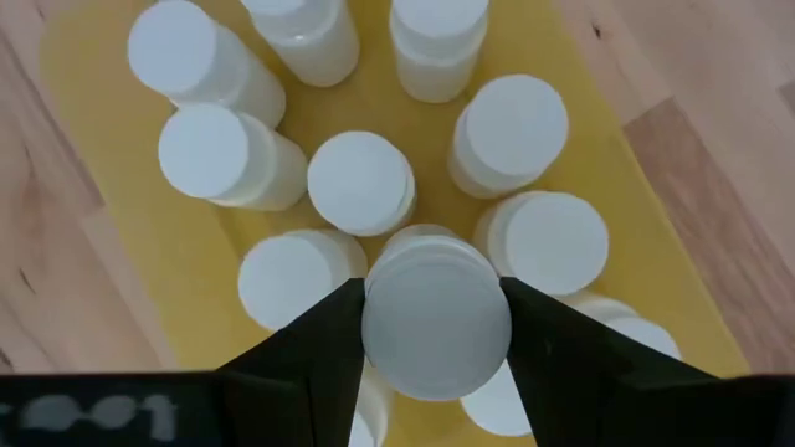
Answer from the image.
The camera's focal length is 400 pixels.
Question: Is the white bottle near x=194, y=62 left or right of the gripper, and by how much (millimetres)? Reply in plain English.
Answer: 86mm left, roughly.

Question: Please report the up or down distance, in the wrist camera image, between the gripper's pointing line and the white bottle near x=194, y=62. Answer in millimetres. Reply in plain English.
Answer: Just 62mm up.

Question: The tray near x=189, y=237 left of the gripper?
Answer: Yes.

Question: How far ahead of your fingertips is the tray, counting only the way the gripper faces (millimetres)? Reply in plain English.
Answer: About 109mm, forward only.

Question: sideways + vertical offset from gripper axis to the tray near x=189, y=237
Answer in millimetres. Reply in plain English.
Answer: Move 127mm left and 25mm down.

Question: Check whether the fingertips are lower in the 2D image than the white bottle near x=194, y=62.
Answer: Yes.

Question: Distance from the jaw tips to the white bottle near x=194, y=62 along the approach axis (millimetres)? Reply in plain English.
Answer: The white bottle near x=194, y=62: 62mm.

